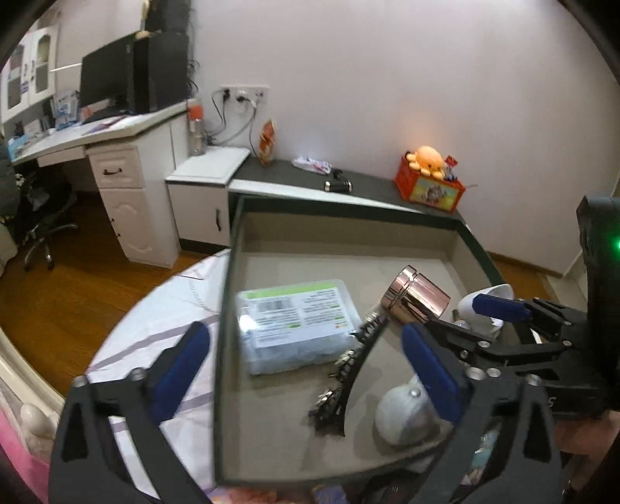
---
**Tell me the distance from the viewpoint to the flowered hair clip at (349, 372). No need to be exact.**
Approximately 14 cm.

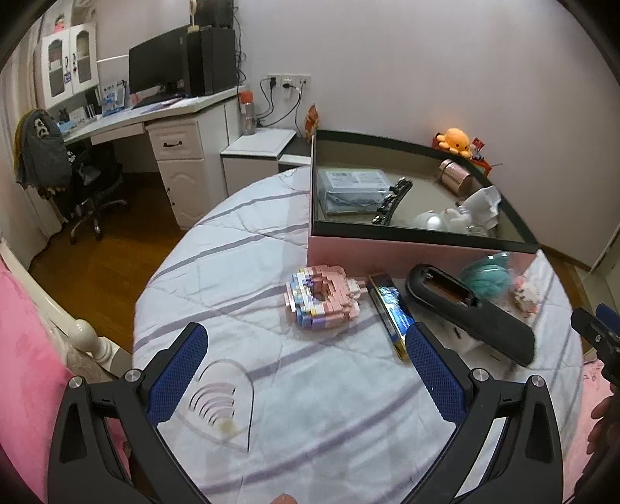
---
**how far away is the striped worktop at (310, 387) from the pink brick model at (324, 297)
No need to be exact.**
Roughly 7 cm in a straight line.

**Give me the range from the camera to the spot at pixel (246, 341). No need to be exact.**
Roughly 17 cm.

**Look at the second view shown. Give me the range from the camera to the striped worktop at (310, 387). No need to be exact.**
15 cm or so.

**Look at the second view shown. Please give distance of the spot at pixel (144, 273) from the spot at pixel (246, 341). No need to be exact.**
Estimated: 122 cm.

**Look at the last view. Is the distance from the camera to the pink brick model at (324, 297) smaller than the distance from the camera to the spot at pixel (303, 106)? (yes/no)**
yes

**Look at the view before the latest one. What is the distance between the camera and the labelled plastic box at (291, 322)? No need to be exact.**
16 cm.

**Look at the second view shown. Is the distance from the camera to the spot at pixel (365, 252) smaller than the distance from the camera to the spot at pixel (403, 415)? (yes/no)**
no

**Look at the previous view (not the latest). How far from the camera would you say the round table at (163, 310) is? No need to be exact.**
Its depth is about 19 cm.

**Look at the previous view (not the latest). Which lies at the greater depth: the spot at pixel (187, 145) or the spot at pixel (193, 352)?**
It would be the spot at pixel (187, 145).

